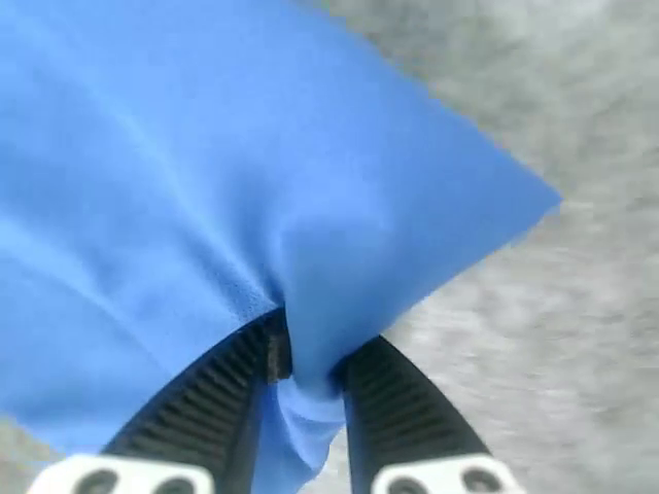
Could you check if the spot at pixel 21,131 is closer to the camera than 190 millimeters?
Yes.
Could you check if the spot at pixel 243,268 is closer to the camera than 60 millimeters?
No.
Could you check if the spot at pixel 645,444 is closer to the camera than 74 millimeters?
No.
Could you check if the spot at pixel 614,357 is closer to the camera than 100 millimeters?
No.
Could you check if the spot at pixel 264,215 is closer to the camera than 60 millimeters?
No.
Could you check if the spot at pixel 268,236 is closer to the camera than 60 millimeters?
No.
